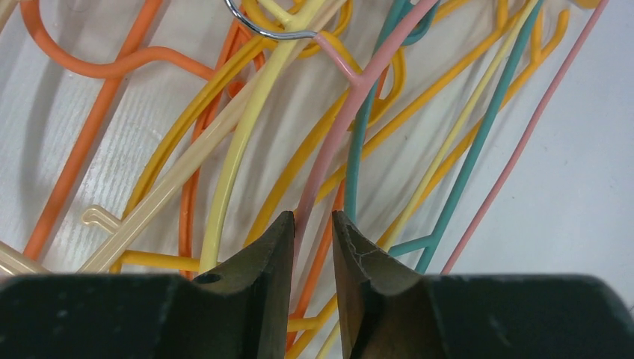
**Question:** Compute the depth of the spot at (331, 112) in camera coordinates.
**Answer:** It's 19.4 cm away.

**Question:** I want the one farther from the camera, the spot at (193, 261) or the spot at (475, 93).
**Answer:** The spot at (475, 93) is farther.

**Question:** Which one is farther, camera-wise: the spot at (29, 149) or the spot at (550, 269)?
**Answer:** The more distant is the spot at (550, 269).

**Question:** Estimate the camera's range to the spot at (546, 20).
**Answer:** That's 25.0 cm.

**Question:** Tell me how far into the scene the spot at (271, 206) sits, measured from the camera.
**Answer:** Roughly 18.9 cm.

